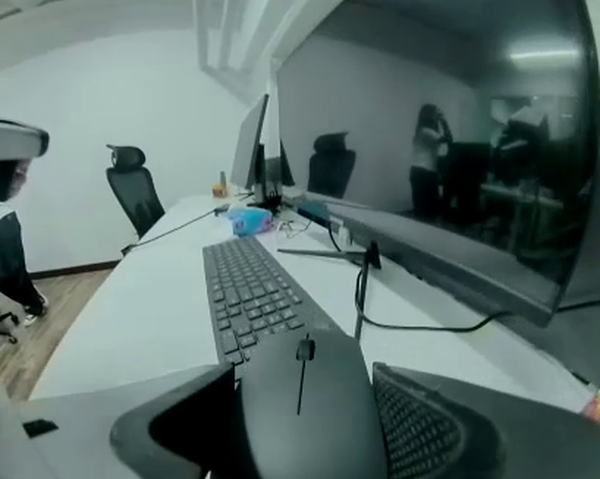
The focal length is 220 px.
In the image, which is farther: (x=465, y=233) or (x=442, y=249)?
(x=442, y=249)

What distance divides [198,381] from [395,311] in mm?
299

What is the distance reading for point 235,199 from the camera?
136.3 cm

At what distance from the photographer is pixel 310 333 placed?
104 millimetres

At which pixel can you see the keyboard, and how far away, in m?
(251,292), 0.319 m

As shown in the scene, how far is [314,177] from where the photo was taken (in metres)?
0.435

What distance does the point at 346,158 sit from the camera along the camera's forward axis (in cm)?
32.4

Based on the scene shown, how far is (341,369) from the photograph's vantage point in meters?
0.086

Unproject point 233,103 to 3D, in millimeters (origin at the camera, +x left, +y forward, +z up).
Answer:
(659, 2007, 1373)

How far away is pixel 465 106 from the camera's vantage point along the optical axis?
0.478 feet

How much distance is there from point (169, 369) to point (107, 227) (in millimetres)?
2513

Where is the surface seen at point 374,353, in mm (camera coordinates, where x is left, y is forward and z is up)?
(-85, 224, -129)

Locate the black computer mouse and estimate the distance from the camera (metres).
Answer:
[300,412], 0.066 metres

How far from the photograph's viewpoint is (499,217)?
138 mm

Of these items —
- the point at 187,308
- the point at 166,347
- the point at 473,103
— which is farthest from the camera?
the point at 187,308

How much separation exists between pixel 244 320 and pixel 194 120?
2263mm

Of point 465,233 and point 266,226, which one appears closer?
point 465,233

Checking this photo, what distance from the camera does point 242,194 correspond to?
164.8cm

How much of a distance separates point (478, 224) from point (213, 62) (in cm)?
260.9
